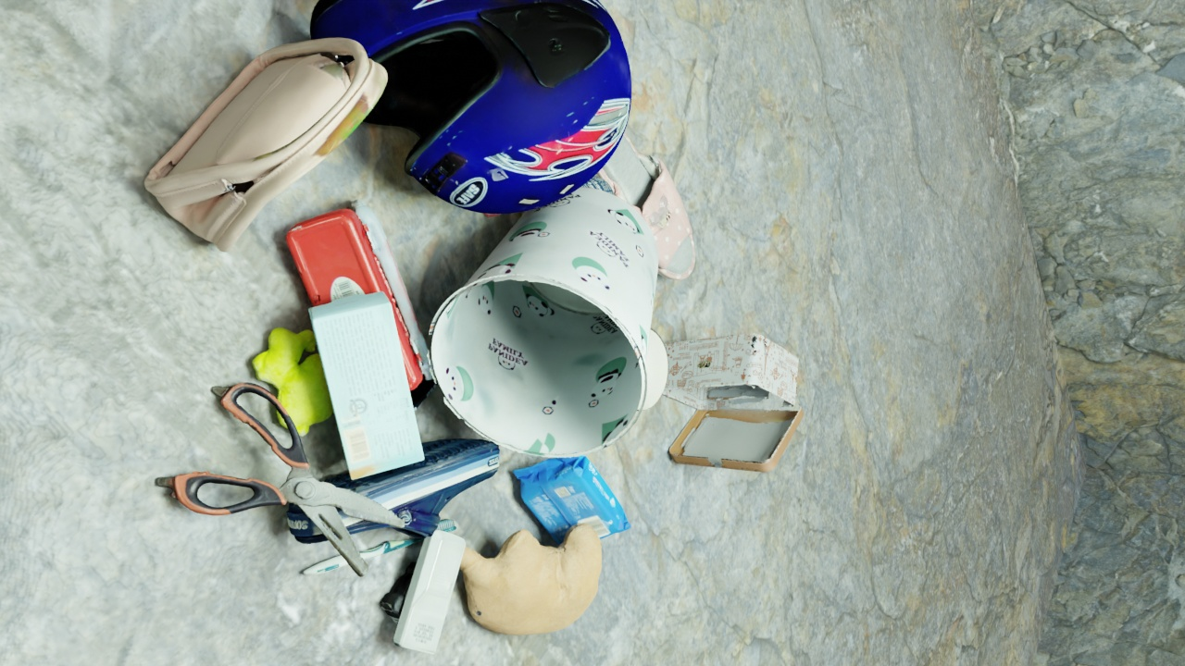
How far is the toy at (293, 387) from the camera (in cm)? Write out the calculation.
Edges: (268, 334), (331, 415)
Real size parallel to the image plane ≈ 10.2 cm
Apparent size = √((331 − 268)² + (415 − 334)²) = 103 px
Focal length ≈ 850 px
Distance from the camera = focal length × real size / apparent size = 850 × 10.2 / 103 = 84.2 cm
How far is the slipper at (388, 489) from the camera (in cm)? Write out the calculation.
Edges: (288, 526), (500, 451)
Real size parallel to the image plane ≈ 23.4 cm
Apparent size = √((500 − 288)² + (526 − 451)²) = 225 px
Distance from the camera = focal length × real size / apparent size = 850 × 23.4 / 225 = 88.4 cm
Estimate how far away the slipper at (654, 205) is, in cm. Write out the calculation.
Edges: (617, 148), (693, 268)
Real size parallel to the image plane ≈ 20.2 cm
Apparent size = √((693 − 617)² + (268 − 148)²) = 142 px
Distance from the camera = focal length × real size / apparent size = 850 × 20.2 / 142 = 120.9 cm
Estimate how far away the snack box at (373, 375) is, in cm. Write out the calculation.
Edges: (348, 295), (390, 470)
Real size parallel to the image plane ≈ 17.7 cm
Apparent size = √((390 − 348)² + (470 − 295)²) = 180 px
Distance from the camera = focal length × real size / apparent size = 850 × 17.7 / 180 = 83.6 cm
